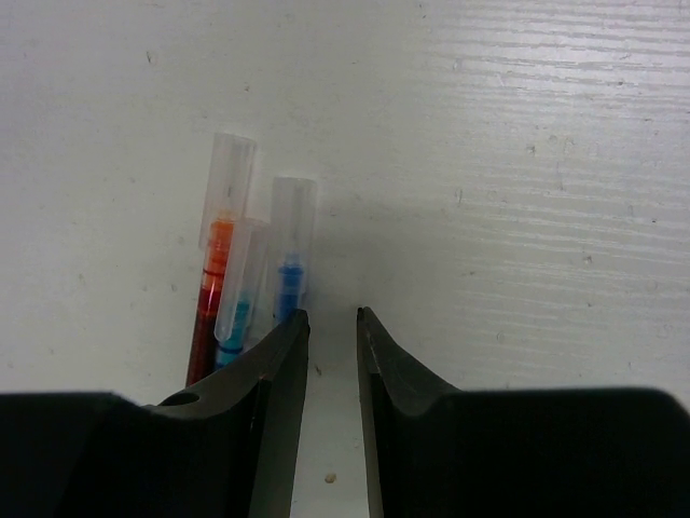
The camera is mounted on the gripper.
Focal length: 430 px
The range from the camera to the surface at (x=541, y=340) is 0.14 m.
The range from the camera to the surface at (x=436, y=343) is 0.15 m.
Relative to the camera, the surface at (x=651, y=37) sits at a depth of 0.12 m.
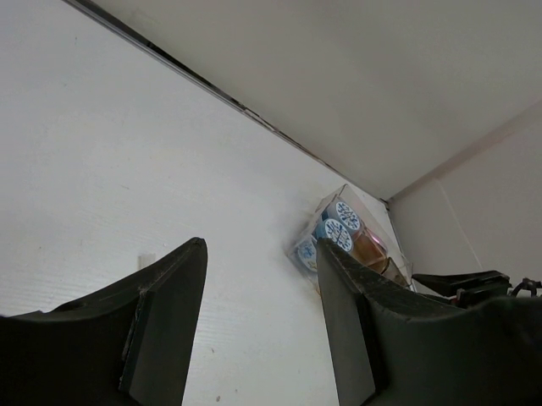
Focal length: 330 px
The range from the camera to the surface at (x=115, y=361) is 0.06 m.
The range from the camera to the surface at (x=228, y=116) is 0.62 m.
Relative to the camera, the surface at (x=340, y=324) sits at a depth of 0.10 m.
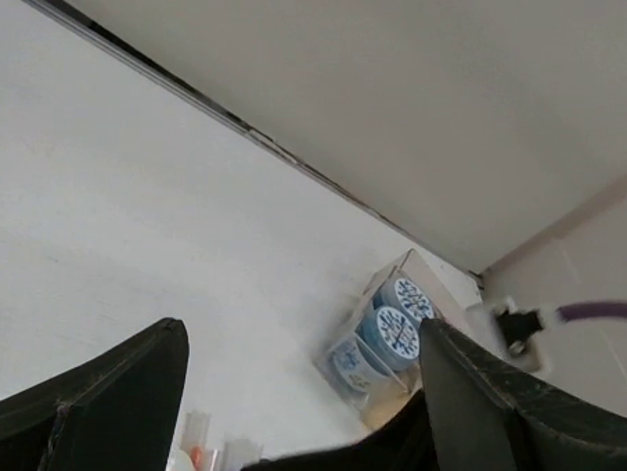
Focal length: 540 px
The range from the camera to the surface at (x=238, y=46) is 0.64 m.
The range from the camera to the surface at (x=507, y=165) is 0.84 m.
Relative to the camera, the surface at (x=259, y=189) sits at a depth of 0.64 m.
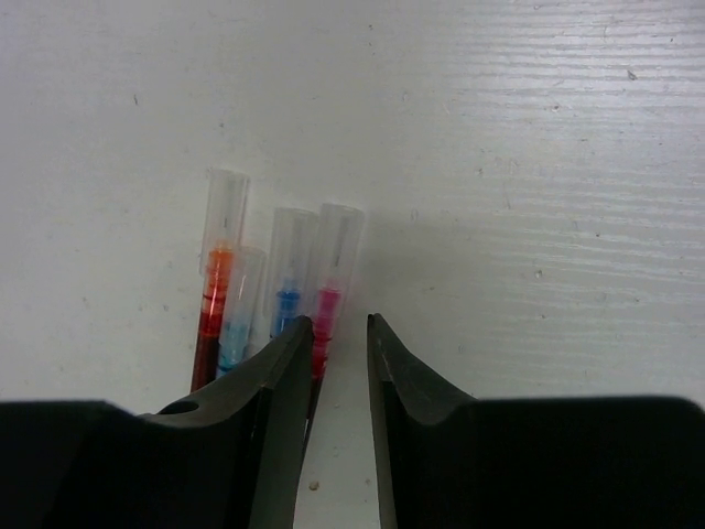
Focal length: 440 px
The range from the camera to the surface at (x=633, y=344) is 0.14 m.
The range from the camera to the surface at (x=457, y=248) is 0.15 m.
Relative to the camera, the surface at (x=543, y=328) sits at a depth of 0.15 m.
